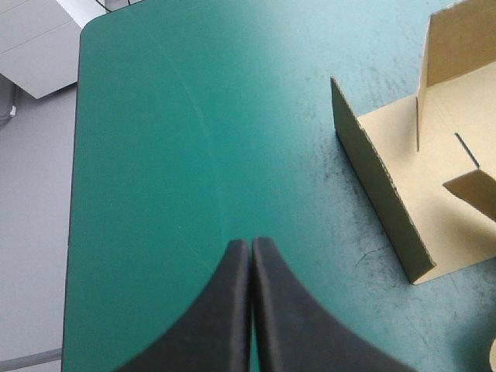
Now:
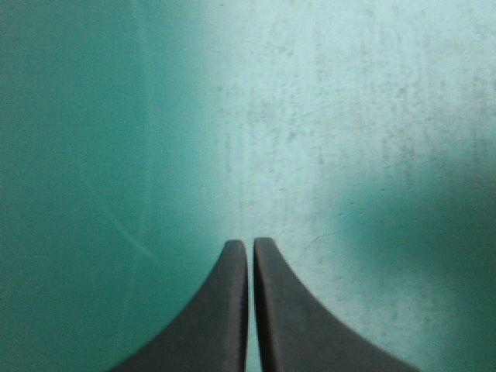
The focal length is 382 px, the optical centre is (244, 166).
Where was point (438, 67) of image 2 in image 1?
[446, 92]
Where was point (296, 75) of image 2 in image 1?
[322, 129]
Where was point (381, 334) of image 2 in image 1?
[441, 336]
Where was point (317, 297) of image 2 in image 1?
[372, 307]
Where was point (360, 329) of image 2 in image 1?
[419, 333]
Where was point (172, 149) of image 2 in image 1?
[236, 204]
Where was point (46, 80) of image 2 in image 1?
[151, 175]
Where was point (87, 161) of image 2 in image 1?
[181, 224]
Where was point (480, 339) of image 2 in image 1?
out of view
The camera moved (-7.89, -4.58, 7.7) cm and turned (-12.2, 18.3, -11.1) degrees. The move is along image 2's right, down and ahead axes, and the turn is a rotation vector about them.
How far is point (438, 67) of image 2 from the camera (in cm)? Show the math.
Same point in image 1: (446, 92)
Lens distortion: small
Without the rotation = (446, 92) rotated by (12.2, -18.3, 11.1) degrees = (332, 44)
Parallax in x = 332 - 438 = -106 px
Pixels from centre = 332 - 244 = 88 px
Depth = (focal length * move right - pixels from centre * move ahead) / parallax = (382 * (-7.89) - 88 * 7.7) / (-106) = (-3013.98 - 677.6) / (-106) = -3691.58 / (-106) = 34.8 cm
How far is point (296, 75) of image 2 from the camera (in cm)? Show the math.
Same point in image 1: (322, 129)
Lens distortion: small
Without the rotation = (322, 129) rotated by (12.2, -18.3, 11.1) degrees = (214, 49)
Parallax in x = 214 - 296 = -82 px
Pixels from centre = 214 - 244 = -30 px
Depth = (focal length * move right - pixels from centre * move ahead) / parallax = (382 * (-7.89) - (-30) * 7.7) / (-82) = (-3013.98 - (-231)) / (-82) = -2782.98 / (-82) = 33.9 cm
